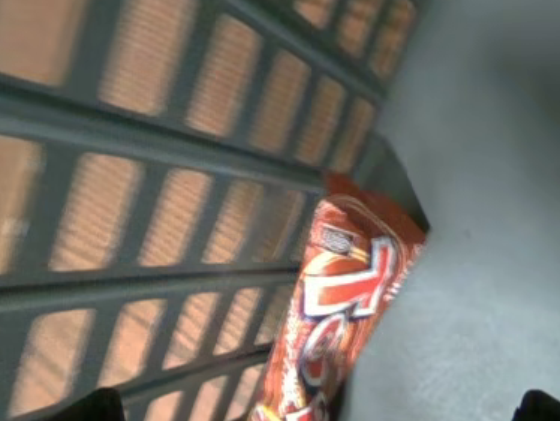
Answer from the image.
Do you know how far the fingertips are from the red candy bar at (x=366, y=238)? 8.1 centimetres
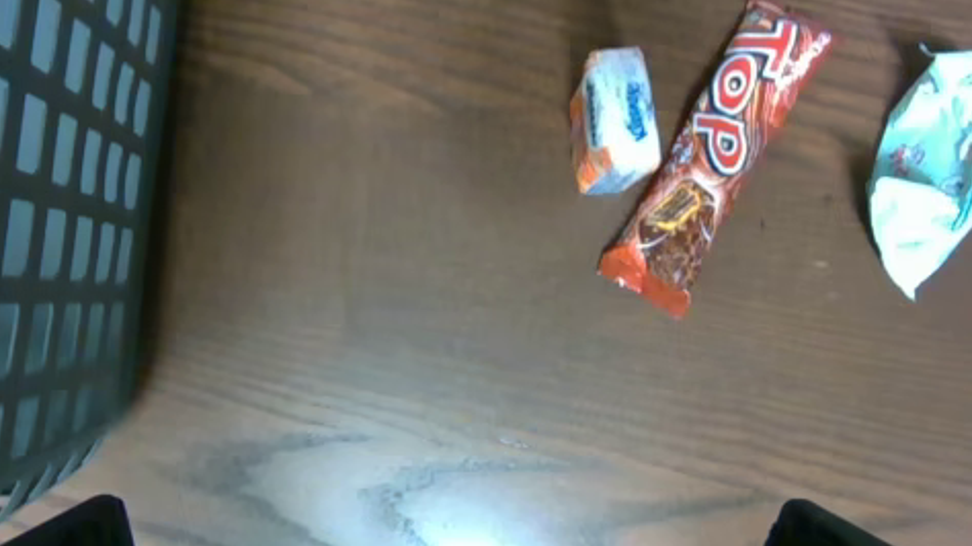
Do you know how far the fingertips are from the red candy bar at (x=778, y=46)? 34.1 centimetres
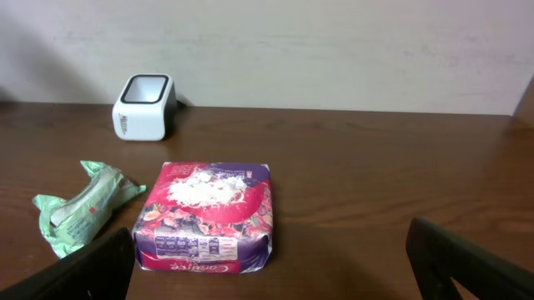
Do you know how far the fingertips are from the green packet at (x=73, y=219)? 26.2 centimetres
